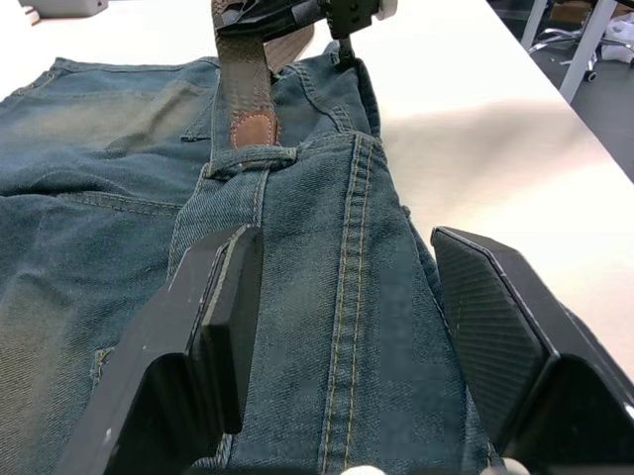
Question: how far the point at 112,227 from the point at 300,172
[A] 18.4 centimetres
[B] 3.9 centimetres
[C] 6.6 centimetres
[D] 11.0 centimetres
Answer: [D]

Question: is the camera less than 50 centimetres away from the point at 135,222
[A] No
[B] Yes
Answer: [B]

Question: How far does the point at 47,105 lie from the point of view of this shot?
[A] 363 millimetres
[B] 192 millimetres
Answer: [A]

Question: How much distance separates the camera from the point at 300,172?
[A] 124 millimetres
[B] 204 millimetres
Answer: [B]

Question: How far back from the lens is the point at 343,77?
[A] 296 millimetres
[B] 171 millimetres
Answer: [A]

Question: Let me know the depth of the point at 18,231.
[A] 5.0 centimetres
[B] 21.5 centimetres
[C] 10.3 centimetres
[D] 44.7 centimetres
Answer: [B]

